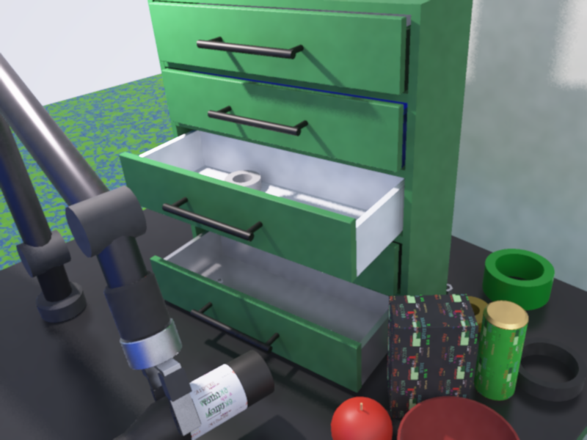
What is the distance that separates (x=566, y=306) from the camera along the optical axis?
0.884 m

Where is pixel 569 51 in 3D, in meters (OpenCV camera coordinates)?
(0.492, -0.300, 0.977)

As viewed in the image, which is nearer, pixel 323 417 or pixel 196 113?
pixel 323 417

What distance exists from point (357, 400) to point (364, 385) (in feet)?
0.350

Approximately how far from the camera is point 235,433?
0.720 metres

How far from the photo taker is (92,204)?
22.50 inches

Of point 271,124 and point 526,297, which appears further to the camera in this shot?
point 526,297

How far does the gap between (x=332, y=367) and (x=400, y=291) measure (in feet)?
0.468

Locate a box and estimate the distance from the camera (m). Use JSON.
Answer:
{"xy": [429, 349], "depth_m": 0.658}

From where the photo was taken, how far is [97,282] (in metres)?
1.031

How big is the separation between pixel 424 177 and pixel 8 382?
2.227 feet

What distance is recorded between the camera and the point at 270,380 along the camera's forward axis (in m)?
0.675

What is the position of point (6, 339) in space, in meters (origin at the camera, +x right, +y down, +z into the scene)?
(-0.475, 0.199, 0.909)

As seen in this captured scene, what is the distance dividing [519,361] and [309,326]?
0.898 ft

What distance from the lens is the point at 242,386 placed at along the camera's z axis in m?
0.657

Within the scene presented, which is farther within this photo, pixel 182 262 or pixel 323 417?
pixel 182 262

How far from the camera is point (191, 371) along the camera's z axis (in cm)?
81.9

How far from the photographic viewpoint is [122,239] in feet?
1.920

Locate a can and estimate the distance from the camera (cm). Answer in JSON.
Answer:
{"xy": [500, 350], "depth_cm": 68.6}
